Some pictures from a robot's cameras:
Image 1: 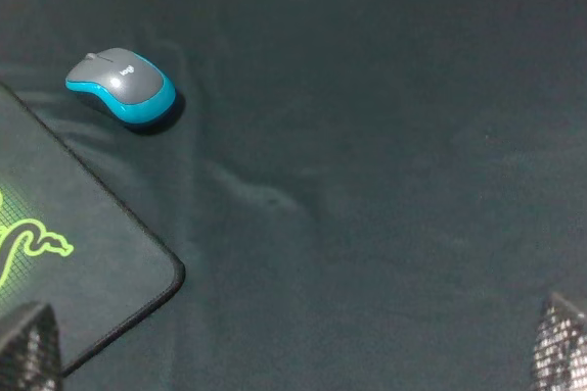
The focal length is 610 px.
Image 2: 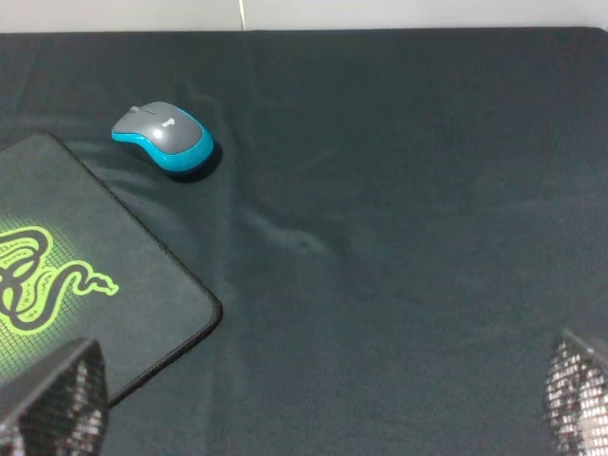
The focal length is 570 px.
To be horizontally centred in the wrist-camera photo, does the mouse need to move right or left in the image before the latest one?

Right

